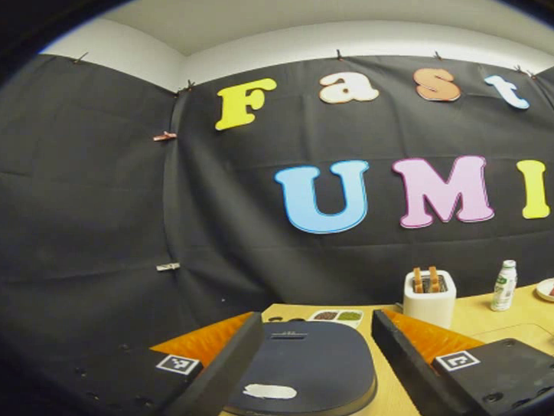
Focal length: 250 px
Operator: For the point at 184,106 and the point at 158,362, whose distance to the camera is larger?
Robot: Between the point at 184,106 and the point at 158,362, the more distant from the lens is the point at 184,106.
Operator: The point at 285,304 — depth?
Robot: Relative to the camera, the point at 285,304 sits at a depth of 88.4cm.
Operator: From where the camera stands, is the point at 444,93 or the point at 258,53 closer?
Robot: Between the point at 444,93 and the point at 258,53, the one that comes first in depth is the point at 444,93.
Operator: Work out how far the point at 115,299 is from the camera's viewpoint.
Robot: Seen from the camera, the point at 115,299 lies at a depth of 73.7cm.
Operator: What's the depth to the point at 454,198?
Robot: The depth at the point at 454,198 is 65.9cm.
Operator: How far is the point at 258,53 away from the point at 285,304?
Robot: The distance of the point at 258,53 from the point at 285,304 is about 138.1cm.
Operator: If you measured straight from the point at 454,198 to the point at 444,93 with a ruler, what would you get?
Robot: The 3D distance between the point at 454,198 and the point at 444,93 comes to 48.3cm.
